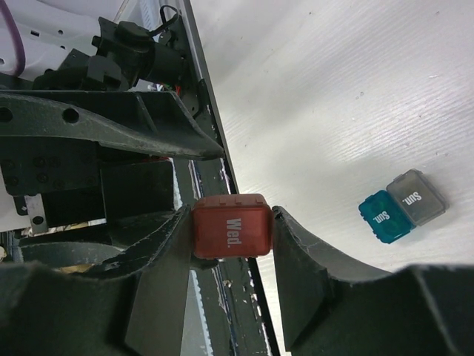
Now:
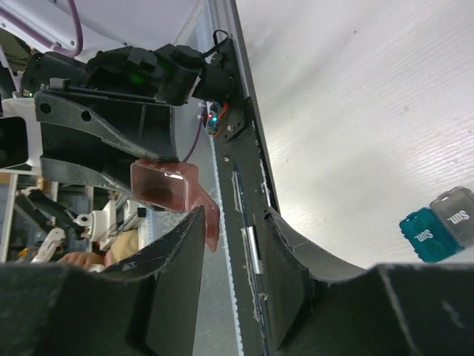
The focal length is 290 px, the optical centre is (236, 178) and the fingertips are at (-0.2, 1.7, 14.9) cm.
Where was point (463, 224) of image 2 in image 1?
[416, 204]
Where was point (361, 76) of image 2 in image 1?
[318, 59]
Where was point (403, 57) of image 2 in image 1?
[358, 41]
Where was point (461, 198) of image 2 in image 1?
[414, 180]
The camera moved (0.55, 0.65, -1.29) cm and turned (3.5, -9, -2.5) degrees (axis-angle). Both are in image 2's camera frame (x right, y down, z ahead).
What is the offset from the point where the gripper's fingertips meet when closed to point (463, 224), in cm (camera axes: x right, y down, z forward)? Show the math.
In image 1: (416, 204)
Lens distortion: small
Without the rotation = (416, 204) rotated by (-3.5, 9, 2.5) degrees = (487, 236)
Disparity in x = 487 - 463 = 24 px
Pixels from centre = 487 - 236 = 251 px
Depth = (focal length * move right - pixels from centre * move ahead) / disparity = (290 * 0.55 - 251 * (-1.29)) / 24 = (159.5 - (-323.79)) / 24 = 483.29 / 24 = 20.1 cm
Right of the camera ≈ 15.9 cm
Down from the camera ≈ 3.2 cm
Offset = (right, down, depth) - fingertips = (15.9, 3.2, 20.1) - (-0.2, 1.7, 14.9) = (16.1, 1.5, 5.2) cm
Between the fingers? no
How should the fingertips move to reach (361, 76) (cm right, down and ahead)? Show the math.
In image 1: (318, 59)
Lens distortion: small
Without the rotation = (318, 59) rotated by (-3.5, 9, 2.5) degrees = (372, 78)
Disparity in x = 372 - 361 = 11 px
Pixels from centre = 372 - 236 = 136 px
Depth = (focal length * move right - pixels from centre * move ahead) / disparity = (290 * 0.55 - 136 * (-1.29)) / 11 = (159.5 - (-175.44)) / 11 = 334.94 / 11 = 30.4 cm
Right of the camera ≈ 13.3 cm
Down from the camera ≈ -10.8 cm
Offset = (right, down, depth) - fingertips = (13.3, -10.8, 30.4) - (-0.2, 1.7, 14.9) = (13.5, -12.5, 15.5) cm
Between the fingers? no
